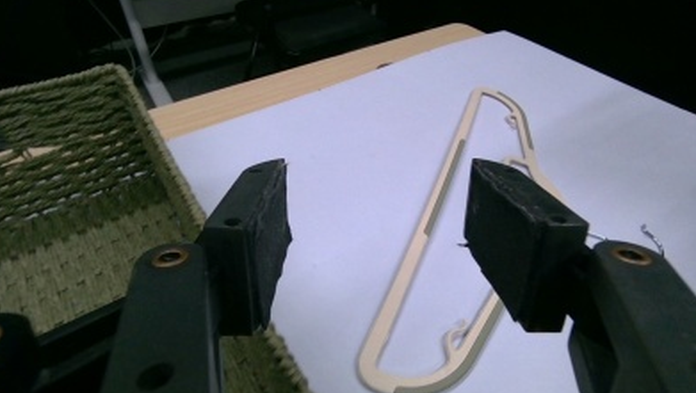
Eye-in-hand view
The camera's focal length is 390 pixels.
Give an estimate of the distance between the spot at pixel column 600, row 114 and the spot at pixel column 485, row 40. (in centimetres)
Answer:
24.1 centimetres
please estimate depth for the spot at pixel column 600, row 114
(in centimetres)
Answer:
50.2 centimetres
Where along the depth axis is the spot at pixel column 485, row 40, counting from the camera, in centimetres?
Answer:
65.1 centimetres
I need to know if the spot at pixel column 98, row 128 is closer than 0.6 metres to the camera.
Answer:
yes
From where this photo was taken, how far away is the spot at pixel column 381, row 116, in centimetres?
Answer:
47.0 centimetres
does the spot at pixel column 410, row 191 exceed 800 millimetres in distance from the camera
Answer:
no
